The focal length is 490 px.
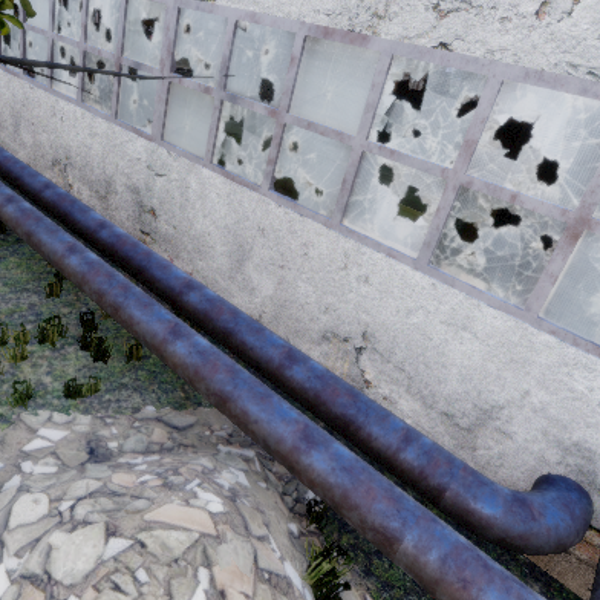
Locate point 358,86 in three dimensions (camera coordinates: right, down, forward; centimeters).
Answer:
(210, -787, 1765)

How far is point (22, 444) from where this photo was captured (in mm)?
5715

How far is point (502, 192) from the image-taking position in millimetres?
5580

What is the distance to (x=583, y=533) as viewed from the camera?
569cm

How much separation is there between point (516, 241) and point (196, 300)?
11768mm

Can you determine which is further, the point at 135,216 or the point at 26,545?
the point at 135,216

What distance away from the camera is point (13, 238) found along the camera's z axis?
9.62m

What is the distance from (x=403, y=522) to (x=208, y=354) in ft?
9.04

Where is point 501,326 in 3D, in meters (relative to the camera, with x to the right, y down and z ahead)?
(2.24, 0.26, 5.99)

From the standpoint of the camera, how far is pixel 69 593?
3.88m

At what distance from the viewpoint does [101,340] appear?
23.6 feet

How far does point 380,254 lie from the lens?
21.6ft

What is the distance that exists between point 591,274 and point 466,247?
7856mm

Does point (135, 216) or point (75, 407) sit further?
point (135, 216)

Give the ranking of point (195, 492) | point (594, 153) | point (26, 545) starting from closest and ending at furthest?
point (26, 545), point (195, 492), point (594, 153)

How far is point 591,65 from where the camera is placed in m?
4.79

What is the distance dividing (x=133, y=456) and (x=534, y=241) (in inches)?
521

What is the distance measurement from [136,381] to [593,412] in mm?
5646

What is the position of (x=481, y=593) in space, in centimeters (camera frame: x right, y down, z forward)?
(147, 241, 460)

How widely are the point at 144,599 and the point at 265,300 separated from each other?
4.74 metres

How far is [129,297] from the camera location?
672cm

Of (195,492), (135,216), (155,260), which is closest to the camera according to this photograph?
(195,492)

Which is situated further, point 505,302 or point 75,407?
point 75,407
